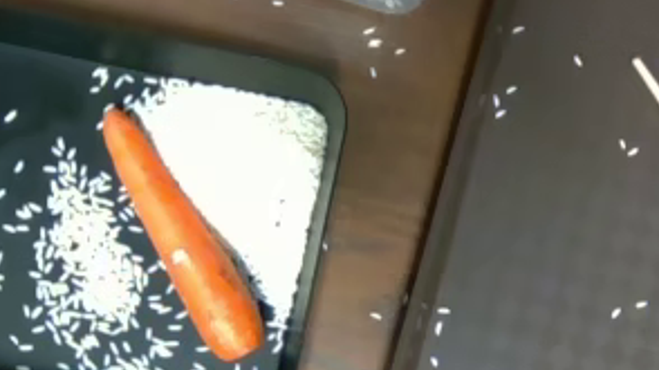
the spot at (626, 43) camera depth = 402 mm.
the spot at (610, 252) camera depth = 385 mm.
the spot at (559, 335) camera depth = 378 mm.
the spot at (478, 209) camera depth = 387 mm.
the spot at (503, 328) camera depth = 378 mm.
